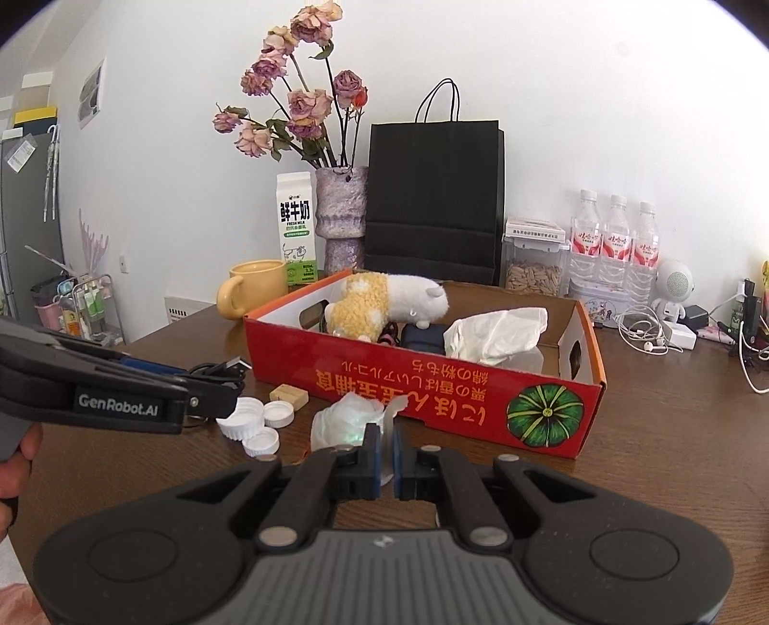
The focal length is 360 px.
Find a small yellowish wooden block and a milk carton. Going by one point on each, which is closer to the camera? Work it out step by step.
Small yellowish wooden block: at (294, 395), depth ≈ 31.9 cm
Milk carton: at (294, 187), depth ≈ 64.5 cm
Comparison: 31.9 < 64.5
Closer to the camera: small yellowish wooden block
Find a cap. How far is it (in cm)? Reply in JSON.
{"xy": [265, 443], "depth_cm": 25.9}
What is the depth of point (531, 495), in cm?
6.6
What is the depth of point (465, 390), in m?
0.263
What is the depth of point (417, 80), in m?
0.599
